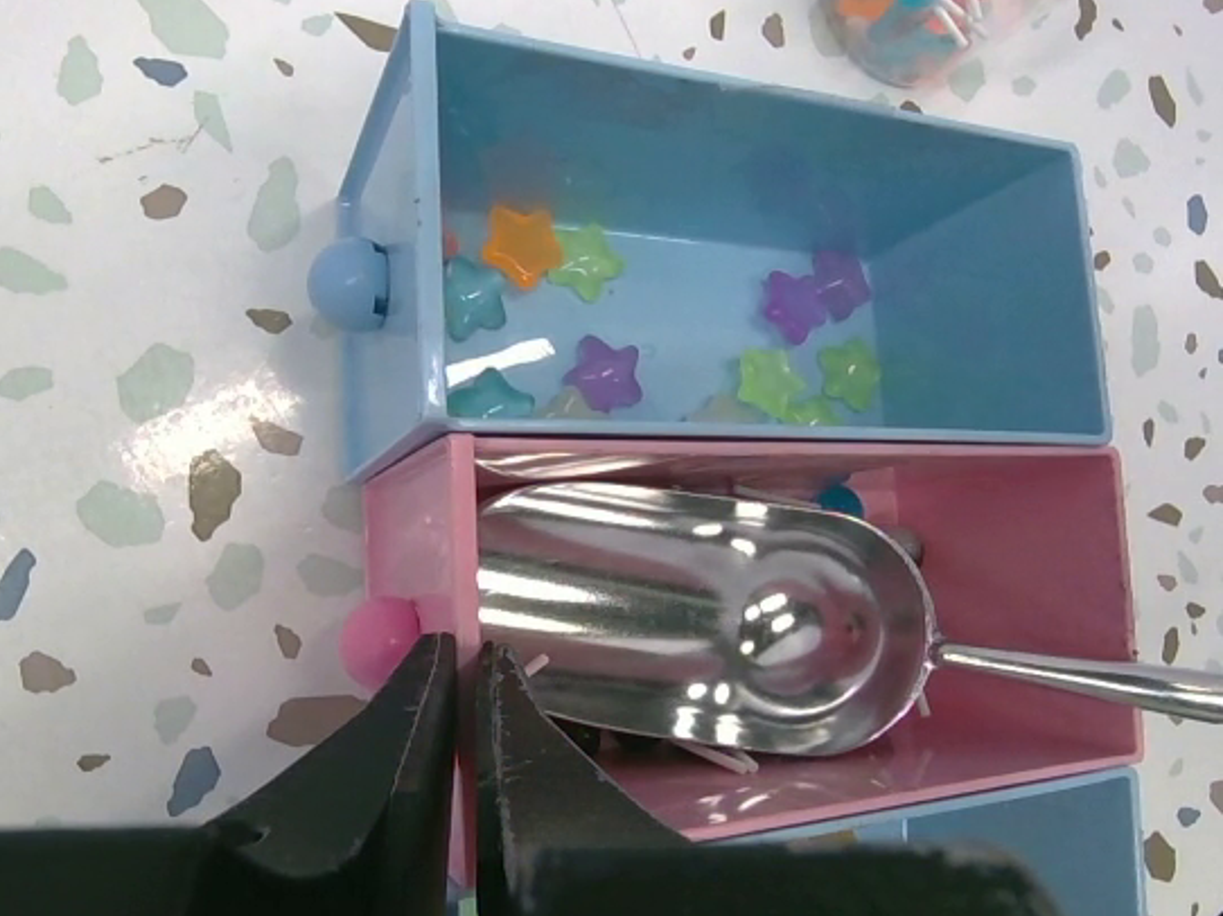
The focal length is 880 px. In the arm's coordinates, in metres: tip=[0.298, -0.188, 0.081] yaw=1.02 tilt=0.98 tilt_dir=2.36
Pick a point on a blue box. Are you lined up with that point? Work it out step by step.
Blue box: pixel (714, 181)
Spot straight below the gripper: (386, 636)
Gap right in the picture ≈ 0.075 m
Gap up in the picture ≈ 0.114 m
Picture right, in the arm's axes = (cos(yaw), sin(yaw)) = (cos(1.02), sin(1.02)) = (0.523, 0.852)
Picture up, in the arm's axes = (-sin(yaw), cos(yaw)) = (-0.852, 0.523)
Move = gap right * picture right + gap up * picture up = 0.075 * (0.523, 0.852) + 0.114 * (-0.852, 0.523) = (-0.058, 0.124) m
Goal = tip + move = (0.298, -0.188) + (-0.058, 0.124) = (0.240, -0.064) m
Distance to move = sqrt((-0.058)^2 + 0.124^2) = 0.137 m
Lined up (within 0.02 m)? 0.137 >= 0.02, so no
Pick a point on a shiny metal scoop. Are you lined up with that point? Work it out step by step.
Shiny metal scoop: pixel (723, 621)
Spot straight below the gripper: (386, 636)
Gap right in the picture ≈ 0.069 m
Gap up in the picture ≈ 0.004 m
Picture right, in the arm's axes = (cos(yaw), sin(yaw)) = (cos(1.02), sin(1.02)) = (0.523, 0.852)
Picture up, in the arm's axes = (-sin(yaw), cos(yaw)) = (-0.852, 0.523)
Move = gap right * picture right + gap up * picture up = 0.069 * (0.523, 0.852) + 0.004 * (-0.852, 0.523) = (0.033, 0.061) m
Goal = tip + move = (0.298, -0.188) + (0.033, 0.061) = (0.331, -0.127) m
Distance to move = sqrt(0.033^2 + 0.061^2) = 0.069 m
Lined up (within 0.02 m)? 0.069 >= 0.02, so no
